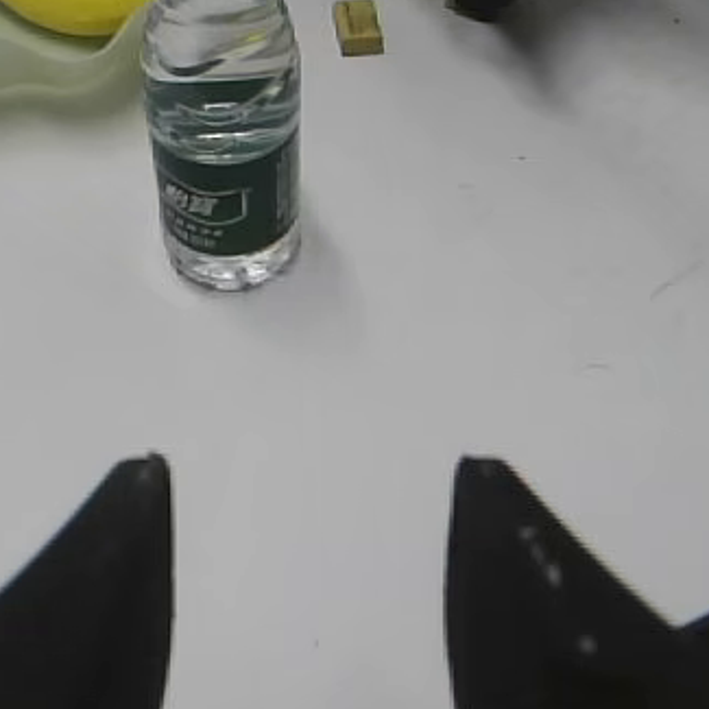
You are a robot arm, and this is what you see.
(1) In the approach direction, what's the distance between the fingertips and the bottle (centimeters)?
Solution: About 27 centimetres
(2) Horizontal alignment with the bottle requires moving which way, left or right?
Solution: Left
